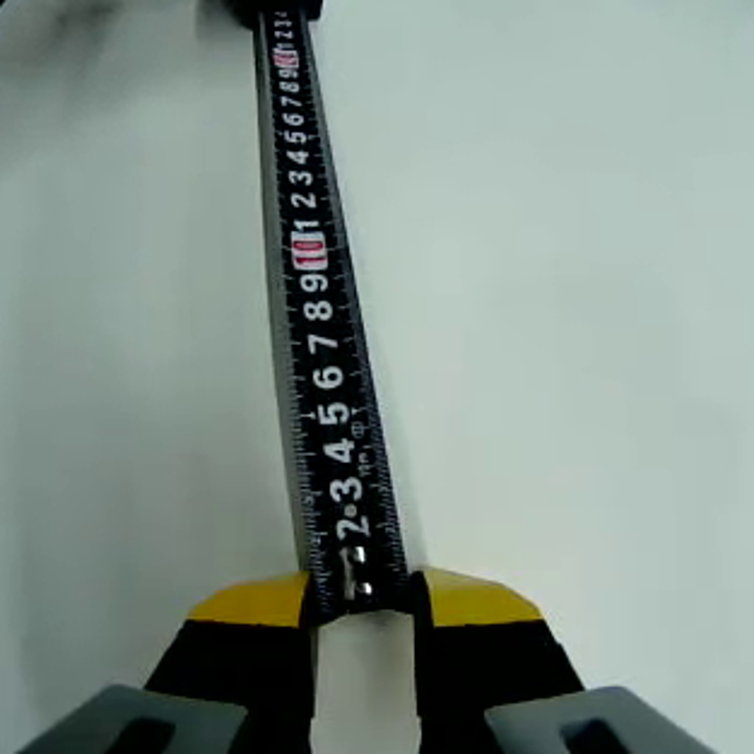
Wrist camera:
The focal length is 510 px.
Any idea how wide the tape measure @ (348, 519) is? Approx. 24 millimeters
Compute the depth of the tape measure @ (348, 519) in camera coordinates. Approx. 117 millimeters
